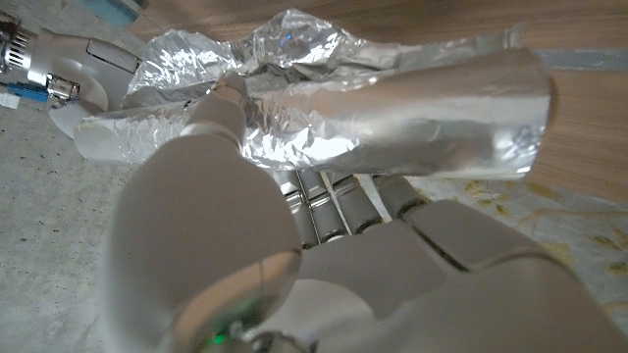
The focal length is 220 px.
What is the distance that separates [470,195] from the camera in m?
0.365

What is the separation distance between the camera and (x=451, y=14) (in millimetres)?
162

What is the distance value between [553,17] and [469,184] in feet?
0.935

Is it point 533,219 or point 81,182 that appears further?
point 81,182

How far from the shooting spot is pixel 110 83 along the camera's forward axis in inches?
10.68

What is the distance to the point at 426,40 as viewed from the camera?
193mm

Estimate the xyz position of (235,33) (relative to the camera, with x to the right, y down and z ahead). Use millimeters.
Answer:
(-116, -212, 340)

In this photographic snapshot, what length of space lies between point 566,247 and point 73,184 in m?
1.110

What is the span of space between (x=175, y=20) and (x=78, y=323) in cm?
91.6

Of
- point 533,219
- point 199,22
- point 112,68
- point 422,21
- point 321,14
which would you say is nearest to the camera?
point 422,21

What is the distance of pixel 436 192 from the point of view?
0.391m

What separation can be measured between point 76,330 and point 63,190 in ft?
1.409

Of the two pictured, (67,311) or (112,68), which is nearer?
(112,68)

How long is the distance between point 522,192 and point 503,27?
0.287 metres

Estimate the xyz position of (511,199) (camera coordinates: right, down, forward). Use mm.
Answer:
(313, 25, 338)

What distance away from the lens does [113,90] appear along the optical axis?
0.895 ft

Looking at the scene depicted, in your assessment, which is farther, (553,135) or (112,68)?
(112,68)

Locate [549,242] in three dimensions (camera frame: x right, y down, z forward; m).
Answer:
(0.328, 0.076, 0.297)

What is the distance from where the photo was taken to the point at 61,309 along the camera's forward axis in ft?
2.236

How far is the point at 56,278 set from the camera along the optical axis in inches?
26.09

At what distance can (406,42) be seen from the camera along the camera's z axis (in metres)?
0.204

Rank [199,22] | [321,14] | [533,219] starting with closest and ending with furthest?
1. [321,14]
2. [533,219]
3. [199,22]

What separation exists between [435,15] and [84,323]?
1.145 metres
